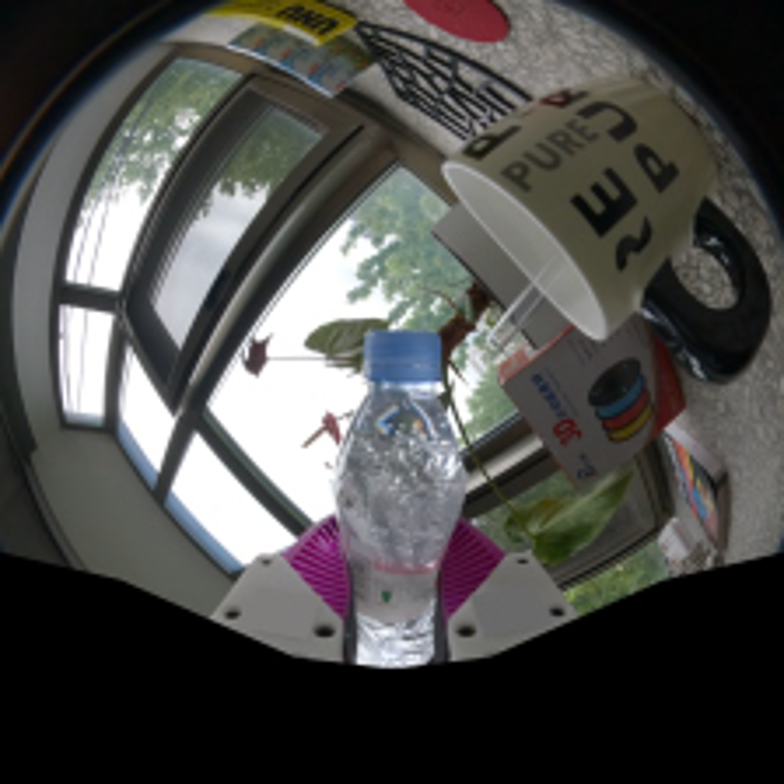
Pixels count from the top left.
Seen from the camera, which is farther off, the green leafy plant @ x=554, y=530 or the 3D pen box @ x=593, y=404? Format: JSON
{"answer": "green leafy plant"}

